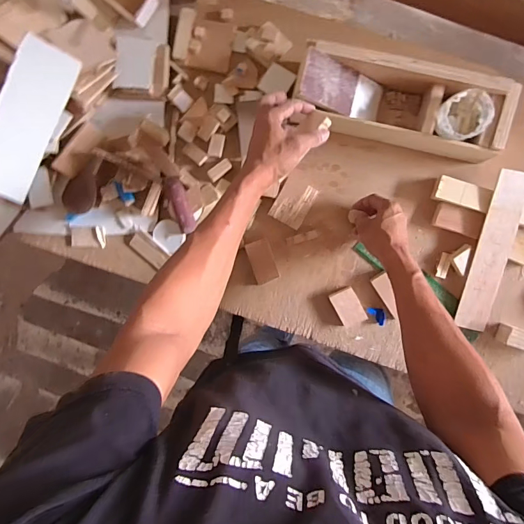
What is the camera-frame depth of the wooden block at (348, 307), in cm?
67.1
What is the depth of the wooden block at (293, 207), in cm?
66.5
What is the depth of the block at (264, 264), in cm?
67.7
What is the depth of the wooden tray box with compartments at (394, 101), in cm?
60.7
